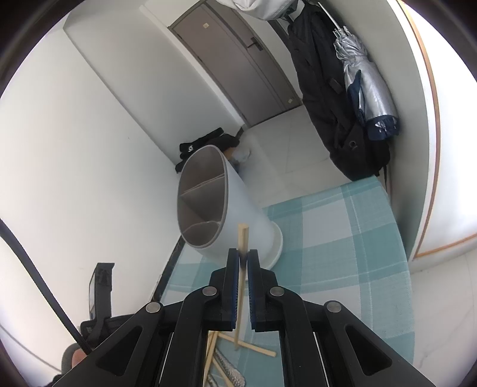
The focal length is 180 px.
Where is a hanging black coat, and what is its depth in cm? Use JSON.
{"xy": [328, 104], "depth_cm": 30.9}
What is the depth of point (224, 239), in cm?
20.6
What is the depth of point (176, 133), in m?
1.479
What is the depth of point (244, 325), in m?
0.214
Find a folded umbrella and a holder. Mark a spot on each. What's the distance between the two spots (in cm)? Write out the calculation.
Folded umbrella: pixel (367, 86), depth ≈ 20.5 cm
Holder: pixel (238, 214), depth ≈ 21.0 cm
Difference in the image plane ≈ 29.9 cm
Depth difference = 21.0 − 20.5 = 0.5 cm
Total distance = √(difference in the image plane² + depth difference²) = √(29.9² + 0.5²) = 29.9 cm
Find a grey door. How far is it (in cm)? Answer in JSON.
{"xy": [238, 59], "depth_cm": 175.9}
